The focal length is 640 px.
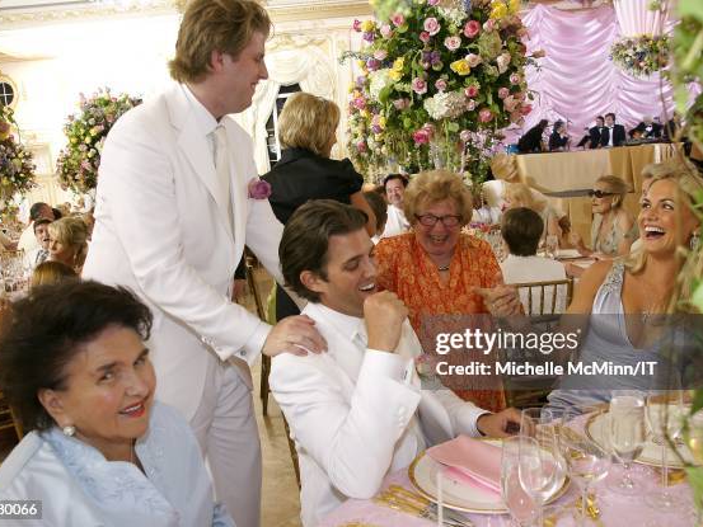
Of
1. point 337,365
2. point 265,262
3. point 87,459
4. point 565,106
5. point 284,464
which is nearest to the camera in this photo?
point 87,459

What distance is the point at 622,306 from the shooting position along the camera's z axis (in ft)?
7.32

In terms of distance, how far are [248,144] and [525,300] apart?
1.65 meters

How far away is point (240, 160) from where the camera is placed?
2.18 m

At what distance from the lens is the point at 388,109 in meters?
2.95

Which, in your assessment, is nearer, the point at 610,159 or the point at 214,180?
the point at 214,180

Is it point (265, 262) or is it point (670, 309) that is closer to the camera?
point (670, 309)

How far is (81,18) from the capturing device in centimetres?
1196

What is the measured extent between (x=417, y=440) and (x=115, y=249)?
1.04 meters

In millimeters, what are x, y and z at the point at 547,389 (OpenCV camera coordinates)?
(958, 616, 3149)

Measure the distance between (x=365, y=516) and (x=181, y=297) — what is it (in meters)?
0.83

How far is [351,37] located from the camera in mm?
12219

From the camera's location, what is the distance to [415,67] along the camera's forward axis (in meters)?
2.77

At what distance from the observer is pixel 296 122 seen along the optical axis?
10.1 feet

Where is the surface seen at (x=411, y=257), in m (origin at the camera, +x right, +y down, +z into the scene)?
(0.25, -0.03, 2.71)

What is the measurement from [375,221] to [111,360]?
3.05 metres

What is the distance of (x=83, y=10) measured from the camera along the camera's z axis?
11.8 meters

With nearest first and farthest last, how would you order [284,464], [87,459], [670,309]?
[670,309] < [87,459] < [284,464]

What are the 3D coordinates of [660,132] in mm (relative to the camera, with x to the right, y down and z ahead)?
(5794, -2456, 12076)

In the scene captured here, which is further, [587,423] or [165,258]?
[165,258]

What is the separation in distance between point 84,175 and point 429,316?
394 centimetres

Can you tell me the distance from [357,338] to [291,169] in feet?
5.13
